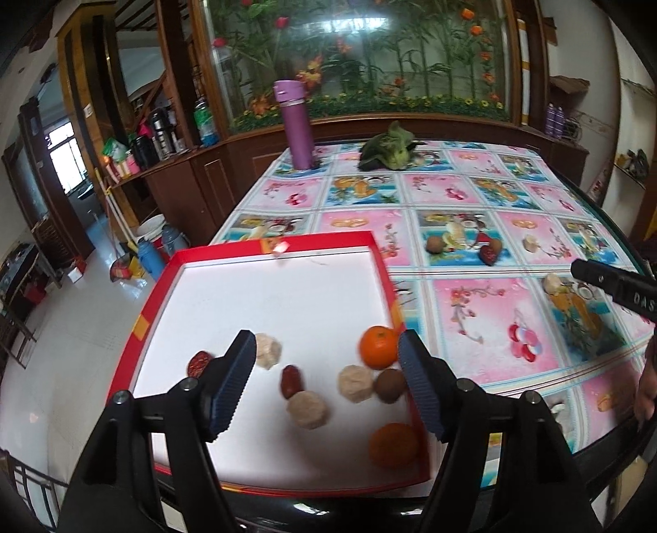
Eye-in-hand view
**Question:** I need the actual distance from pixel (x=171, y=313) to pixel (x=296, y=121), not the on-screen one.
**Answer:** 0.459 m.

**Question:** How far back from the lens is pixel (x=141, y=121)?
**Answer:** 1.249 m.

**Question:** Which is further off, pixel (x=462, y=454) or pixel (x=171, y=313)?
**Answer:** Pixel (x=171, y=313).

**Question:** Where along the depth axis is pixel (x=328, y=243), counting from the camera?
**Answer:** 0.302 m.

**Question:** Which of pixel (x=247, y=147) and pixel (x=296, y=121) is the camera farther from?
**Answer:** Pixel (x=247, y=147).

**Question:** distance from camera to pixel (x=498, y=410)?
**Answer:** 0.061 m.

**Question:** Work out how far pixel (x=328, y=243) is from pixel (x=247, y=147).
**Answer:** 1.285 m.

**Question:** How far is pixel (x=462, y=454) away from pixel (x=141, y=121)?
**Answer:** 2.172 m.

